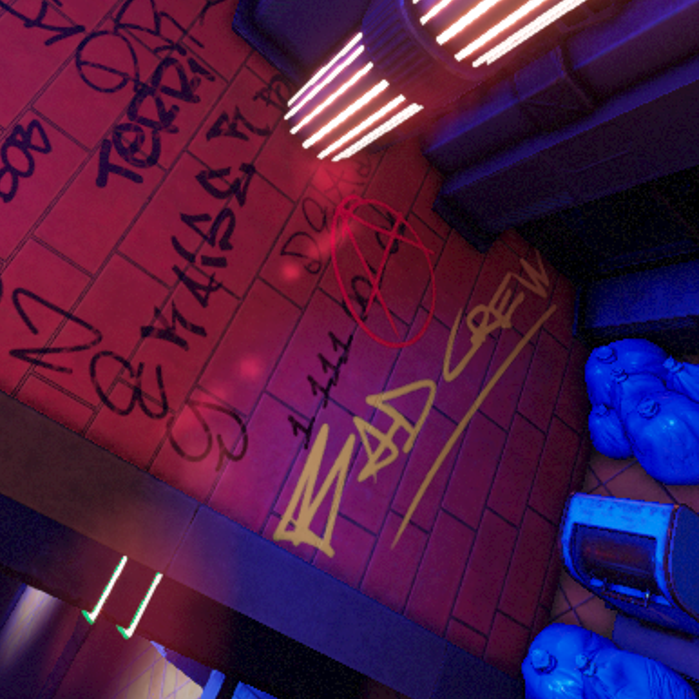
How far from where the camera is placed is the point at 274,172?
4691mm

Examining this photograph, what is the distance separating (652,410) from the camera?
5.59 metres

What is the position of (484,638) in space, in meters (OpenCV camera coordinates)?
(1.14, 2.52, 5.50)

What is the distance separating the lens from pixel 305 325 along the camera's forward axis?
4.72 meters

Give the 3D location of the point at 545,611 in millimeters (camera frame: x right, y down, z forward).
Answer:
(1811, 2458, 5989)

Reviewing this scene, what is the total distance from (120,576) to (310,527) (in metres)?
2.43

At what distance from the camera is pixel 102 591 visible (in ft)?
18.2

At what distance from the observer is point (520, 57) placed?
452 cm

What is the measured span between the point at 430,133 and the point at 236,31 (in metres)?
2.03

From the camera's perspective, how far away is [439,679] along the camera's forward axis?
4.95 metres

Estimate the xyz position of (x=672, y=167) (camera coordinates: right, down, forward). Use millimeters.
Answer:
(2322, -1352, 4512)

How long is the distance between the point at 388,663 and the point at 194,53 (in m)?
5.00

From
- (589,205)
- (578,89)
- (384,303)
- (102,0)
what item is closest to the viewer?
(102,0)

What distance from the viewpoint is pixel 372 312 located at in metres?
5.14

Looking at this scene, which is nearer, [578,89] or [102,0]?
[102,0]

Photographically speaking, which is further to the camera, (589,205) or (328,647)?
(589,205)

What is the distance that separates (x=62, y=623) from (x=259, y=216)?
51.9ft

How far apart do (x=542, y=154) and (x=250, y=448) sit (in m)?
3.28

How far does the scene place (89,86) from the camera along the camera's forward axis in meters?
3.85

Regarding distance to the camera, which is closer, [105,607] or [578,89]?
[578,89]

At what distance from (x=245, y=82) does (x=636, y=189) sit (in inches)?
147

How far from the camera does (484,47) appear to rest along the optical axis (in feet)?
11.8

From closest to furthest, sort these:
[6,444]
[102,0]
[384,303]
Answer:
1. [6,444]
2. [102,0]
3. [384,303]
